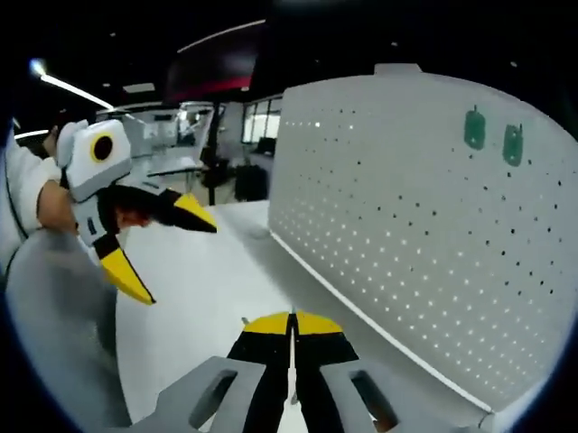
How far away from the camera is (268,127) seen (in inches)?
188.41

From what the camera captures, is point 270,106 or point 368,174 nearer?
point 368,174

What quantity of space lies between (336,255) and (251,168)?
2493 millimetres

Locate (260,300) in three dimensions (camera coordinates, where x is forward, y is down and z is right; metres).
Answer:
(0.298, 0.129, -0.053)

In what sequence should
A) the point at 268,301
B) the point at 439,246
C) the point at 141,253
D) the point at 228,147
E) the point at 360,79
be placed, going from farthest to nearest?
the point at 228,147 > the point at 141,253 > the point at 268,301 > the point at 360,79 > the point at 439,246

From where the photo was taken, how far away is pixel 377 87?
0.20m

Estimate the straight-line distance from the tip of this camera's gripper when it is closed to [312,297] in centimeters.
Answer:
21.0

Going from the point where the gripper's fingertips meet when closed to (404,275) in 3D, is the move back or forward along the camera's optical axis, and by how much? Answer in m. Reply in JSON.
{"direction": "forward", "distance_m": 0.091}

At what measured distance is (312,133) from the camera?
326 millimetres

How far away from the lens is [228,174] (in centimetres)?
408.2

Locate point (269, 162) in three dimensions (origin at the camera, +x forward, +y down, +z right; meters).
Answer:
(2.542, -0.842, -0.314)

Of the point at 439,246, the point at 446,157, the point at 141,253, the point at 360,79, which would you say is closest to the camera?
the point at 446,157

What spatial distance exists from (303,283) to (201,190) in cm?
309.0

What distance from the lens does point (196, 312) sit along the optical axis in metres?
0.25

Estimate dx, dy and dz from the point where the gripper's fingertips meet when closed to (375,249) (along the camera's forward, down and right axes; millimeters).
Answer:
(128, -18, 108)

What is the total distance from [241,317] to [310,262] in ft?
0.59

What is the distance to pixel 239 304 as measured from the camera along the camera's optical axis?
11.14 inches

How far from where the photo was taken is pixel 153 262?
321mm

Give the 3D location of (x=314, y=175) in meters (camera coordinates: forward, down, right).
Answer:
(0.341, -0.088, 0.041)

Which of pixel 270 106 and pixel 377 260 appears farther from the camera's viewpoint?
pixel 270 106

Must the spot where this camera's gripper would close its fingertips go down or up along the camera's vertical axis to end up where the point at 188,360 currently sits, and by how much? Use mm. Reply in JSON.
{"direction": "down", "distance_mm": 120}

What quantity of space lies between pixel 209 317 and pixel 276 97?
570.4 cm

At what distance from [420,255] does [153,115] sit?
563.0 centimetres

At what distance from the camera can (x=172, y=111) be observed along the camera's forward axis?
3645 millimetres

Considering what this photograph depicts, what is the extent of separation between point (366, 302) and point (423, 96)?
31.3cm

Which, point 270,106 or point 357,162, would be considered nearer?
point 357,162

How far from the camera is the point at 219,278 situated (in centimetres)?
32.9
